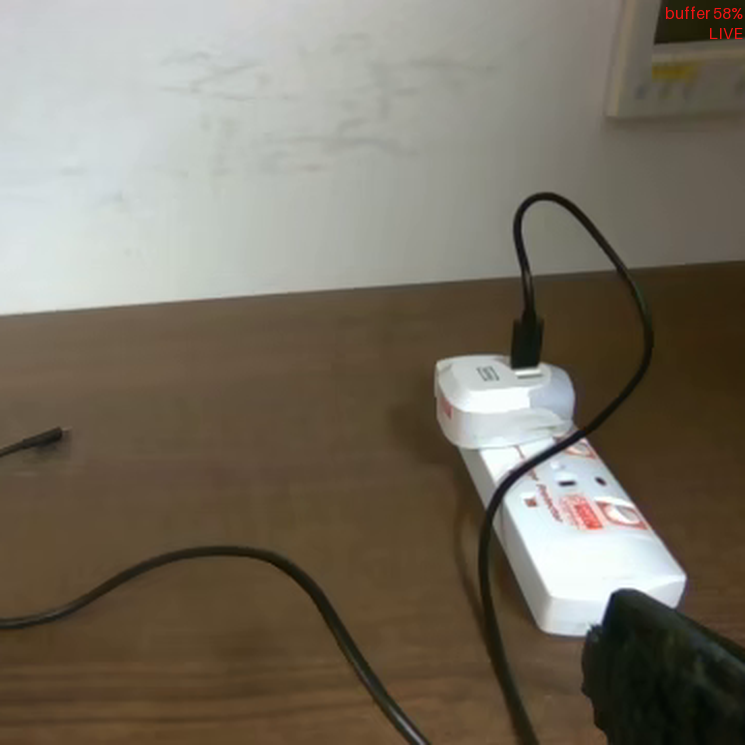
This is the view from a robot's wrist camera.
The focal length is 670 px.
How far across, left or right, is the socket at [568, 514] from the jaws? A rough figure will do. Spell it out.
Right thirteen centimetres.
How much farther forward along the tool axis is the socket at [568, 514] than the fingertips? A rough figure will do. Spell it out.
Nineteen centimetres.
